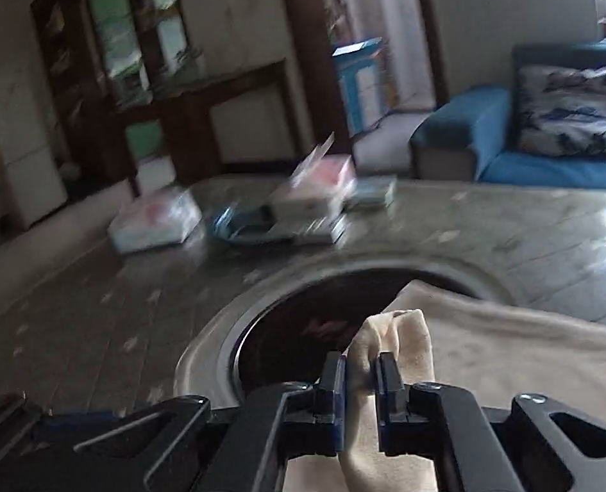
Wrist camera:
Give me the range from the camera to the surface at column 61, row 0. 3.72 m
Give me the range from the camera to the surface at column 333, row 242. 0.60 m
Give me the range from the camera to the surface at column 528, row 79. 1.75 m
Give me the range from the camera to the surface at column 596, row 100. 1.56 m
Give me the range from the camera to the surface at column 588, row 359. 0.31 m
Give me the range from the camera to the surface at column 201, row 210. 0.85 m
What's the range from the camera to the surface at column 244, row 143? 2.99 m
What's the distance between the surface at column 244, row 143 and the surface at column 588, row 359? 2.84 m
